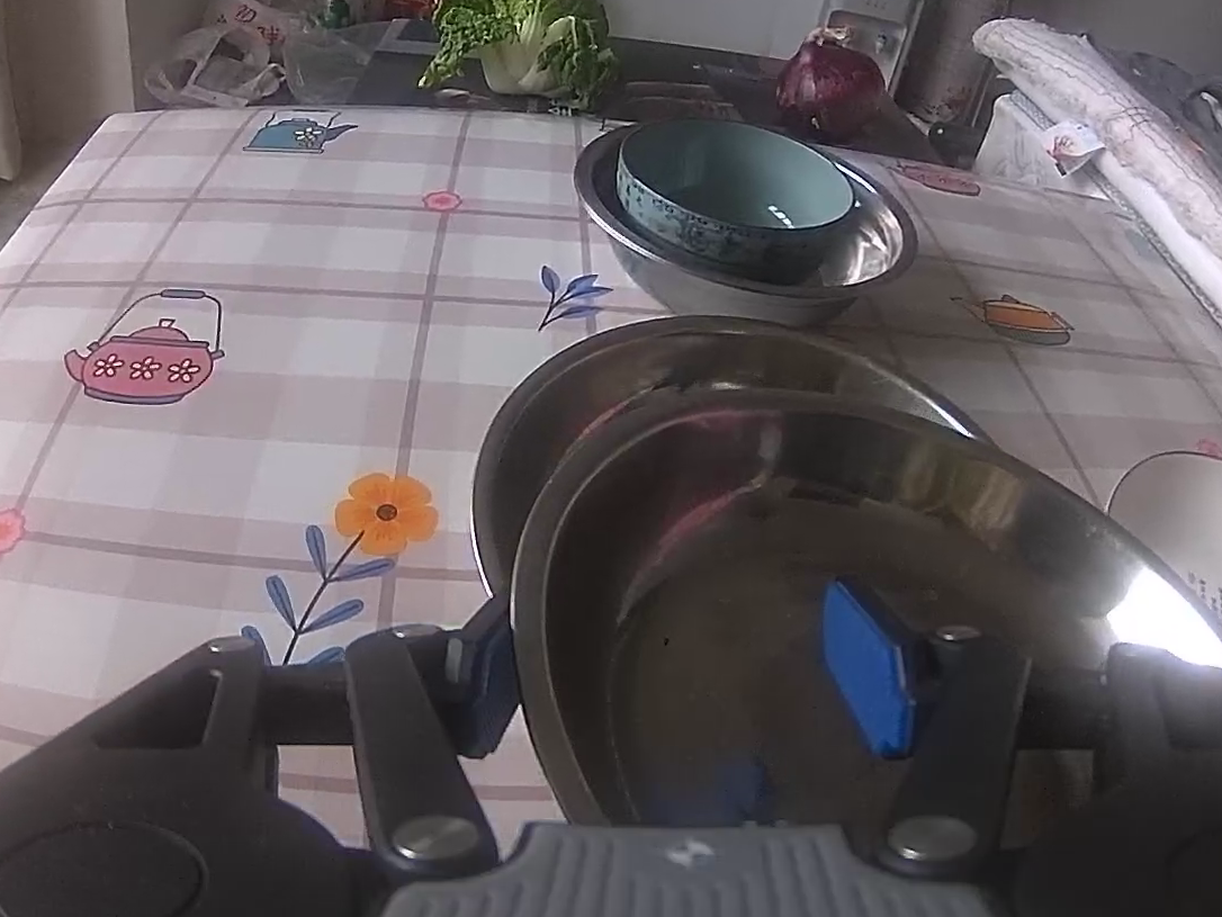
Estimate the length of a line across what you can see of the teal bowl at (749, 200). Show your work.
Physical size ≈ 11.0 cm
Opposite edges: (619, 153), (836, 232)
Size in pixels = √((836 − 619)² + (232 − 153)²) = 231 px
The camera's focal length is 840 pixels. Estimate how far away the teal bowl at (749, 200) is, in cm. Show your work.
Distance from the camera = focal length × physical size ÷ size in pixels = 840 × 11.0 ÷ 231 = 40.0 cm
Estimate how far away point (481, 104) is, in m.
0.670
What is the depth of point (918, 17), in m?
1.858
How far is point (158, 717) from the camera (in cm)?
7.1
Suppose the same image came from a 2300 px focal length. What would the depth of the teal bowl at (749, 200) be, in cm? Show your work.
Distance from the camera = focal length × physical size ÷ size in pixels = 2300 × 11.0 ÷ 231 = 109.5 cm
